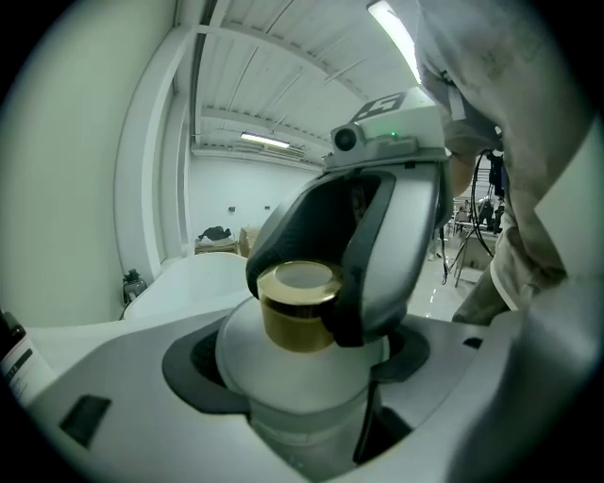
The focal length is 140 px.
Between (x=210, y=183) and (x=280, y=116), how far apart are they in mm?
2458

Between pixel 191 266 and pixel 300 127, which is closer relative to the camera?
pixel 191 266

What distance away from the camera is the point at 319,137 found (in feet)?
10.967

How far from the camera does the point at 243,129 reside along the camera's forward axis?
8.555 feet

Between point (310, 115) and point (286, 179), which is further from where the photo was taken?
point (286, 179)

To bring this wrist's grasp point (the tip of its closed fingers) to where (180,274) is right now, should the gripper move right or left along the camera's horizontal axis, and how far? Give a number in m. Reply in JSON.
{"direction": "left", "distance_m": 1.063}

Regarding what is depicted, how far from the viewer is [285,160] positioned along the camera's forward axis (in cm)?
417.2

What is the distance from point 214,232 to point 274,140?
252.8 cm

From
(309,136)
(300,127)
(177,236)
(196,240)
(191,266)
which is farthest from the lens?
(309,136)

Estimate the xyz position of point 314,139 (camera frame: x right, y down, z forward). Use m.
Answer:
(0.359, -2.741, 3.326)

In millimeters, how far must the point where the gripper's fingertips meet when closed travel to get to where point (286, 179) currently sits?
5074

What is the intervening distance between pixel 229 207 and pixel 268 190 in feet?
4.413

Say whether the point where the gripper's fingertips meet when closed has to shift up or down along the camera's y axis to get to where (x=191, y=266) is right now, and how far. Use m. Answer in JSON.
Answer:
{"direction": "down", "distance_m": 0.193}

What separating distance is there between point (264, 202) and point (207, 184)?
1793 mm

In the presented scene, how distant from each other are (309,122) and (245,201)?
9.009 feet

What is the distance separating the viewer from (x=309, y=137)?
3.203 metres

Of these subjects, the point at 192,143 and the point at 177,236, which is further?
the point at 192,143

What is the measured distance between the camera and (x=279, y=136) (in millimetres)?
3018

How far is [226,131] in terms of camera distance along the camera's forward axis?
2.616m

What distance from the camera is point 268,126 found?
249.2 centimetres

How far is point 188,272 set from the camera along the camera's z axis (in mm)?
1123

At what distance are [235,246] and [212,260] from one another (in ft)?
1.344

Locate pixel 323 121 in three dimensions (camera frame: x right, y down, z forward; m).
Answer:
(0.484, -2.660, 2.579)

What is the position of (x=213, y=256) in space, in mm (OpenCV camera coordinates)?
(-898, 154, 1322)

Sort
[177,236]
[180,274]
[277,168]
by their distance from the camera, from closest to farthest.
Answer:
[180,274] → [177,236] → [277,168]

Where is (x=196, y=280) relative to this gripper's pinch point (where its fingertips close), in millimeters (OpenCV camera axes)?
(-1019, 330, 1060)

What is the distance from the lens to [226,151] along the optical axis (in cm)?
308.1
